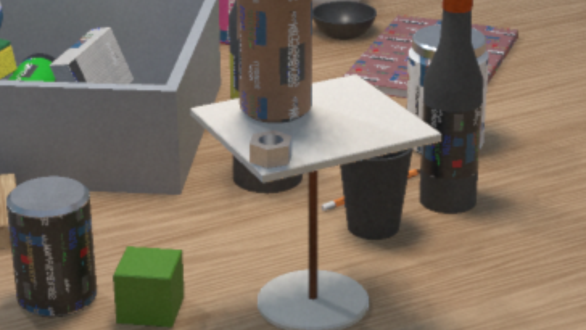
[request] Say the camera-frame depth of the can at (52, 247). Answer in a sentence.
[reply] The depth is 1.21 m.
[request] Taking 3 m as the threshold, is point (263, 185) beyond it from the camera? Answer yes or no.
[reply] no
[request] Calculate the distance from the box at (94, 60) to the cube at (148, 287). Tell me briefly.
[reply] approx 0.40 m
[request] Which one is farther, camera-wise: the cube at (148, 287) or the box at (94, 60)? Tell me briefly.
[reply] Probably the box.
